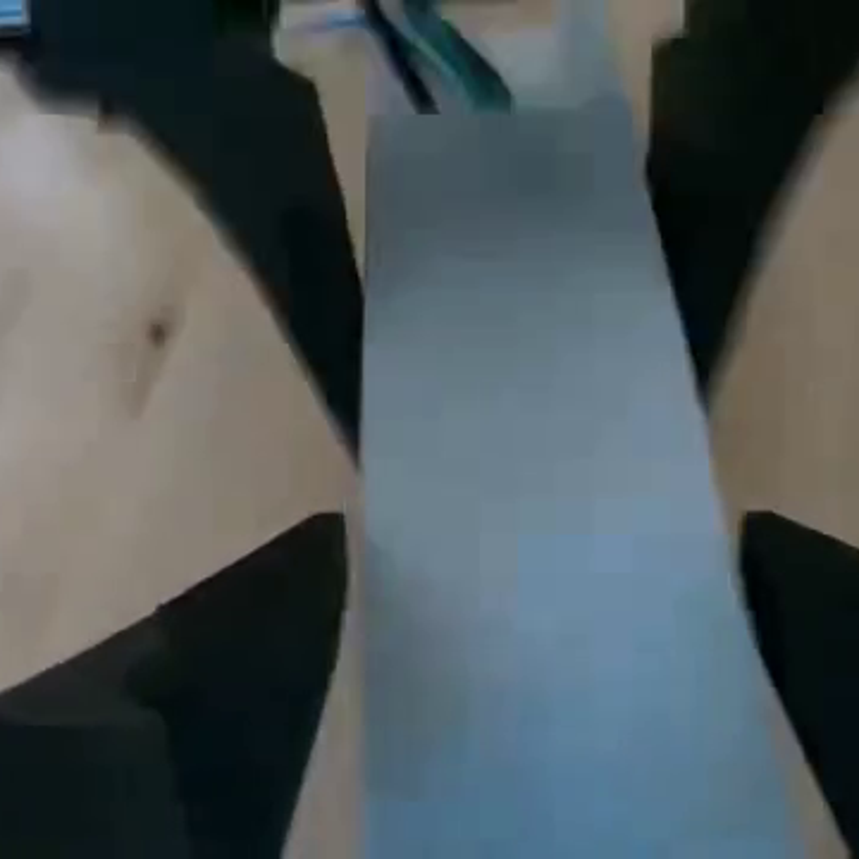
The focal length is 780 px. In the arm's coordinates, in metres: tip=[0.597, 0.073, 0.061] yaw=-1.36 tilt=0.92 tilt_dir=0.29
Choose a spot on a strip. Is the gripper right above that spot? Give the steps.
Strip: pixel (516, 480)
Going straight down, the gripper lands at: (556, 564)
Gap right in the image ≈ -0.005 m
Gap up in the image ≈ 0.011 m
Image right, in the arm's axes = (cos(yaw), sin(yaw)) = (cos(-1.36), sin(-1.36)) = (0.209, -0.978)
Image up, in the arm's axes = (-sin(yaw), cos(yaw)) = (0.978, 0.209)
Move = gap right * image right + gap up * image up = -0.005 * (0.209, -0.978) + 0.011 * (0.978, 0.209) = (0.010, 0.007) m
Goal = tip + move = (0.597, 0.073) + (0.010, 0.007) = (0.607, 0.080) m
Distance to move = sqrt(0.010^2 + 0.007^2) = 0.012 m
Lined up (within 0.02 m)? 0.012 < 0.02, so yes
